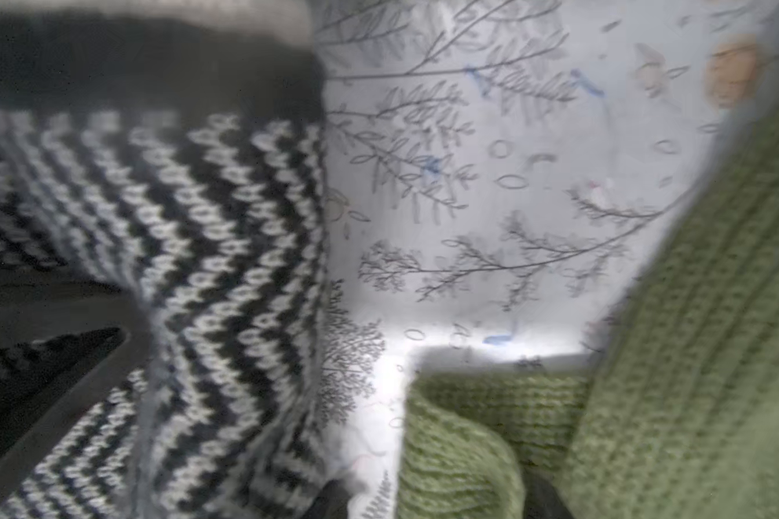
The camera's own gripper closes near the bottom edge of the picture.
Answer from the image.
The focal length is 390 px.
Prompt: how do i move the hand so it points straight at the fabric @ (102, 89), left/right and up/down
Roughly is fine.
Response: Left by 6 cm, up by 9 cm.

Prompt: How far must you still advance to be level with the green knitted scarf @ (690, 454)? Roughly is fine.
Response: 3 cm.

Prompt: Tell me whether the green knitted scarf @ (690, 454) is left or right of the end effector.
Response: Right.

